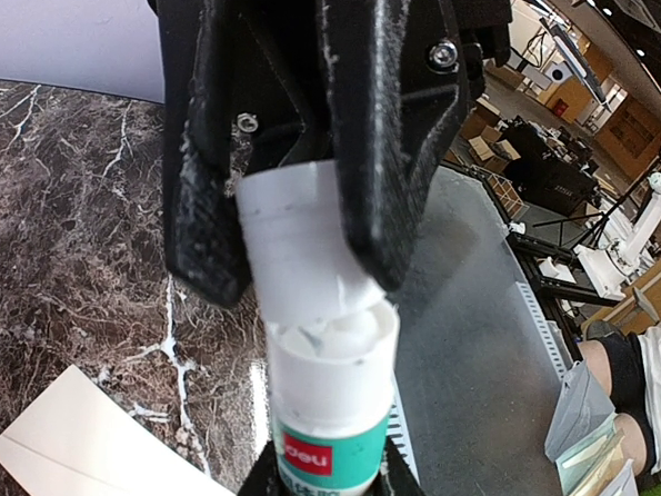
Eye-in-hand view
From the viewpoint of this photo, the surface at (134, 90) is 58.5 cm away.
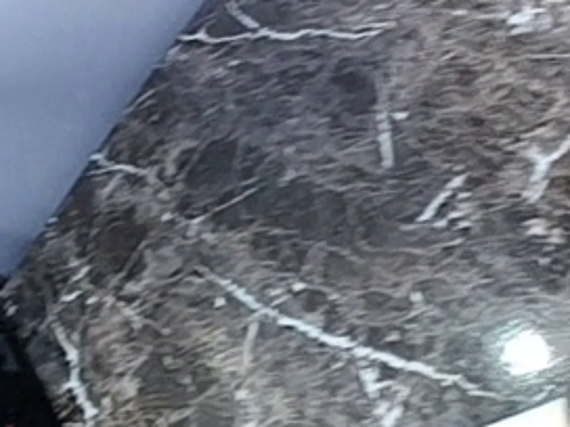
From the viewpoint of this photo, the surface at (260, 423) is 45.0 cm away.
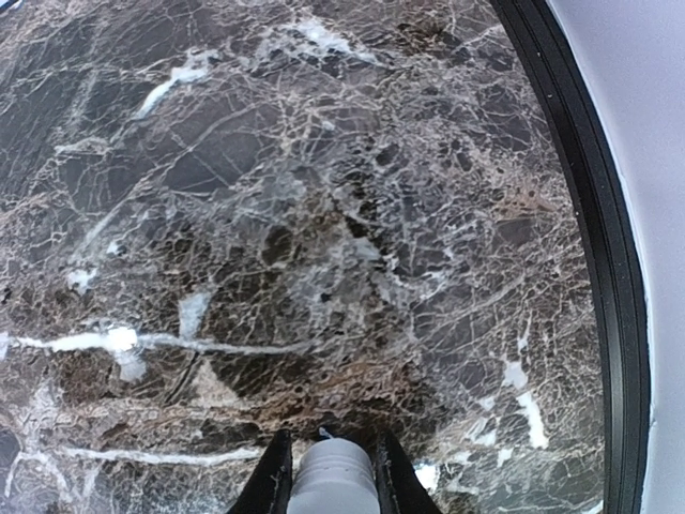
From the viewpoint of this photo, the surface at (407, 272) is 10.1 cm away.
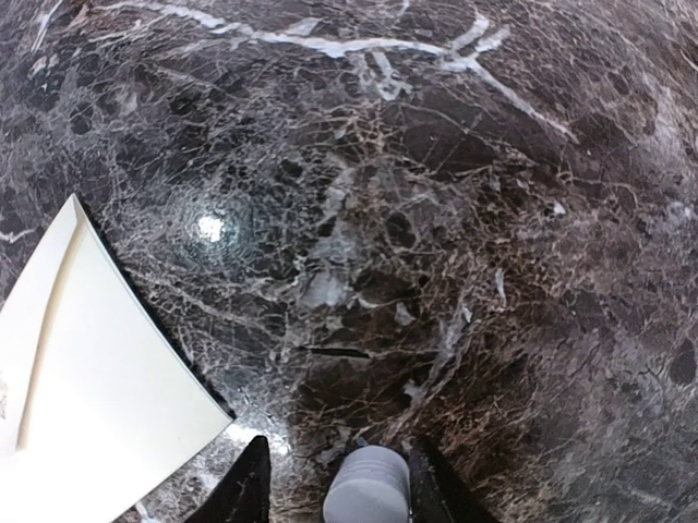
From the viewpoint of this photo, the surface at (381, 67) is 11.4 cm away.
